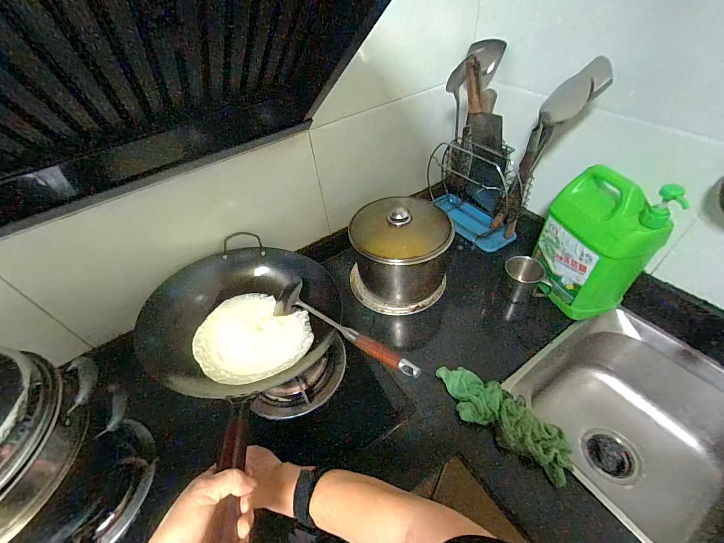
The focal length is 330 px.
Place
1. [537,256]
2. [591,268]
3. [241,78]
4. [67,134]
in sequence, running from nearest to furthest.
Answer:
[67,134]
[241,78]
[591,268]
[537,256]

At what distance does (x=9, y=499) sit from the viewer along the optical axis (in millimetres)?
403

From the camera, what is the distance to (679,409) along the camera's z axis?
68.6 centimetres

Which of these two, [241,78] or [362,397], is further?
[362,397]

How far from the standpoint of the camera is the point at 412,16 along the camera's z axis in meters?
0.672

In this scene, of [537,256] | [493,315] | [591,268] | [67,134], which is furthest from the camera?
[493,315]

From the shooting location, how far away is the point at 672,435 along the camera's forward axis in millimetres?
708

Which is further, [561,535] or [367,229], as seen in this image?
[367,229]

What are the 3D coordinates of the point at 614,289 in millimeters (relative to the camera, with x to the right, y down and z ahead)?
(521, 38, 675)

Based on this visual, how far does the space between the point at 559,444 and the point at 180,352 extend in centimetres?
65.8

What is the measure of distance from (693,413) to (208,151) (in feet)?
3.551

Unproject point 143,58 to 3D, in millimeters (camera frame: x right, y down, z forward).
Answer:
(-327, -318, 488)

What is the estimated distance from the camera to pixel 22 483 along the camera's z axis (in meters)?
0.405

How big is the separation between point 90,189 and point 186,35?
29.1 centimetres

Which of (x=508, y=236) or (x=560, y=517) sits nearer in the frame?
(x=560, y=517)

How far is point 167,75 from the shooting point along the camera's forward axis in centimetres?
51.8

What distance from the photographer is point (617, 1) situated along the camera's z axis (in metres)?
0.561

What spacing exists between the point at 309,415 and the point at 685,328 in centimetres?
80.7

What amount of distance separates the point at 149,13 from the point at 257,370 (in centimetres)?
57.3

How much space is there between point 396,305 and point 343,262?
0.168 m

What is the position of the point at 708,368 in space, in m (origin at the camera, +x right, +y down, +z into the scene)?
(0.681, 0.191, 0.643)

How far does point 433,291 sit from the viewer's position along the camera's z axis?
2.607 ft

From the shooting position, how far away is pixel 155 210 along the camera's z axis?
0.818m
